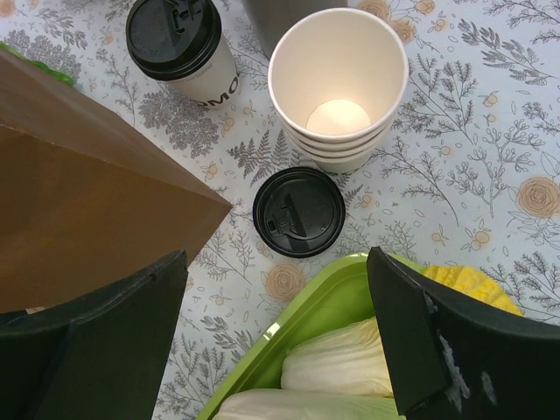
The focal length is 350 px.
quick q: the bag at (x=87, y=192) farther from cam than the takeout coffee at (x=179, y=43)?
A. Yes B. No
B.
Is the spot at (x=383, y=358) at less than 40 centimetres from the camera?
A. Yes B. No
A.
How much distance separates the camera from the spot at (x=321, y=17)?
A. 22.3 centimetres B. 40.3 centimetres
A.
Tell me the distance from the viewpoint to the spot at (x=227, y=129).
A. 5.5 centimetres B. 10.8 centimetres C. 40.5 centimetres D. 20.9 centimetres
C.
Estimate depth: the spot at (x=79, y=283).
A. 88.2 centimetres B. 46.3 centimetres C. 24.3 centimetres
C.
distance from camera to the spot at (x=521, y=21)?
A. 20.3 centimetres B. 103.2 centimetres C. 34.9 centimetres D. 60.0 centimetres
C.
